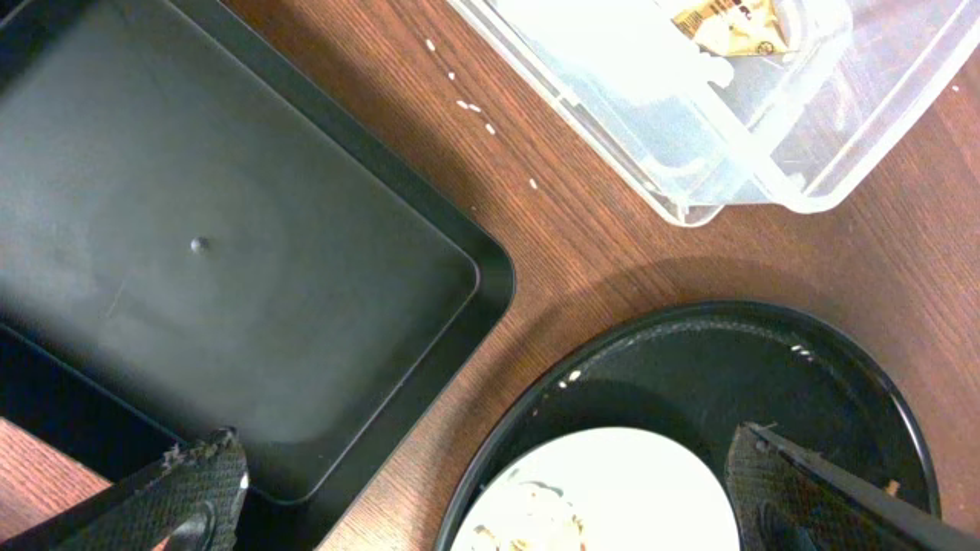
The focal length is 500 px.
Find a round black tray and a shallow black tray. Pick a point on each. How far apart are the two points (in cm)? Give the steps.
Round black tray: pixel (709, 366), depth: about 31.7 cm
Shallow black tray: pixel (291, 331), depth: about 25.9 cm
Offset across the image: about 24.5 cm
Depth offset = 31.7 - 25.9 = 5.8 cm
Total distance = sqrt(offset across the image^2 + depth offset^2) = sqrt(24.5^2 + 5.8^2) = 25.2 cm
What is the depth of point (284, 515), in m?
0.258
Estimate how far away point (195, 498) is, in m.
0.079
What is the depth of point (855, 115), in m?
0.241
